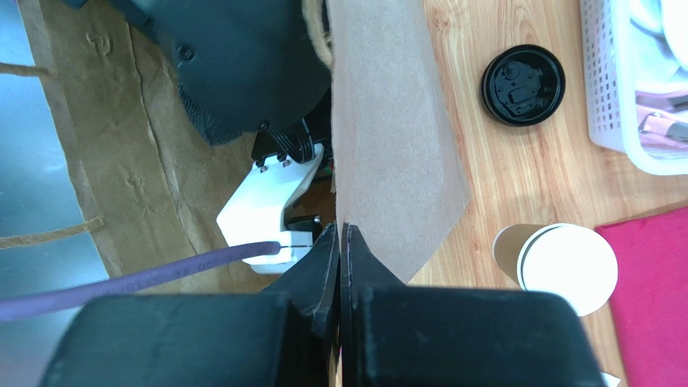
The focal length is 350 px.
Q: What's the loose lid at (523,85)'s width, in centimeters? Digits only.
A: 9.5
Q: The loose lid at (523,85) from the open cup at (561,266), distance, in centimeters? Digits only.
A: 21.1
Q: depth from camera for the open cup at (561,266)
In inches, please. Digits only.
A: 12.8
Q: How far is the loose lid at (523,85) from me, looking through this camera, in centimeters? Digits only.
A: 40.4
